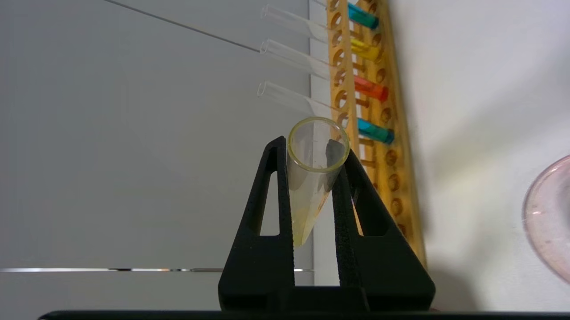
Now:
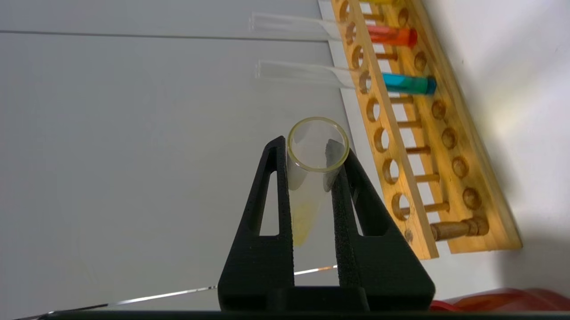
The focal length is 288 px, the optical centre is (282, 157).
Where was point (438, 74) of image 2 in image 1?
[397, 129]
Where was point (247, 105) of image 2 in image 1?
[227, 106]
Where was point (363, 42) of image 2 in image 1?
[348, 88]
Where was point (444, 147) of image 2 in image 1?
[388, 188]
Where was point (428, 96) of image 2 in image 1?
[385, 144]
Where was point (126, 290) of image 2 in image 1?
[67, 258]
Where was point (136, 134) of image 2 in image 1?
[113, 106]
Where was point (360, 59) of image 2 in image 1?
[341, 101]
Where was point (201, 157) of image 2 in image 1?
[173, 144]
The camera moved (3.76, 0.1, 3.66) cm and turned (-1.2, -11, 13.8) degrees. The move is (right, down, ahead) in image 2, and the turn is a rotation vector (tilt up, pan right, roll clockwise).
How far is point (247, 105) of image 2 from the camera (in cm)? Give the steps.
Same point in image 1: (227, 106)
Lens distortion: small
Without the rotation = (227, 106) rotated by (1.2, 11, -13.8) degrees = (271, 109)
Shift in x = 271 - 247 = 24 px
Pixels from centre = 271 - 282 = -11 px
Depth = (focal length × move right - pixels from centre × move ahead) / shift = (288 × 3.76 - (-11) × 3.66) / 24 = (1082.88 - (-40.26)) / 24 = 1123.14 / 24 = 46.8 cm
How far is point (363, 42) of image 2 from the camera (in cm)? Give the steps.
Same point in image 1: (348, 88)
Lens distortion: small
Without the rotation = (348, 88) rotated by (1.2, 11, -13.8) degrees = (389, 56)
Shift in x = 389 - 363 = 26 px
Pixels from centre = 389 - 282 = 107 px
Depth = (focal length × move right - pixels from centre × move ahead) / shift = (288 × 3.76 - 107 × 3.66) / 26 = (1082.88 - 391.62) / 26 = 691.26 / 26 = 26.6 cm
